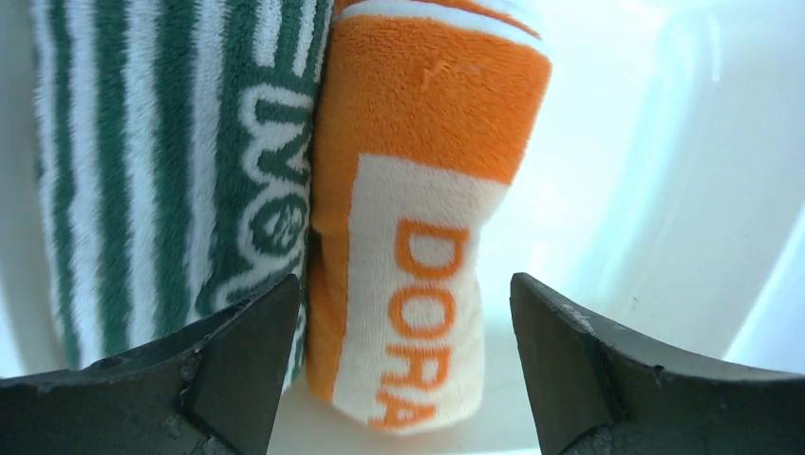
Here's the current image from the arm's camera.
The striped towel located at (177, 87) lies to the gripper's left.
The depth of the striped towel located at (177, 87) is 114 mm.
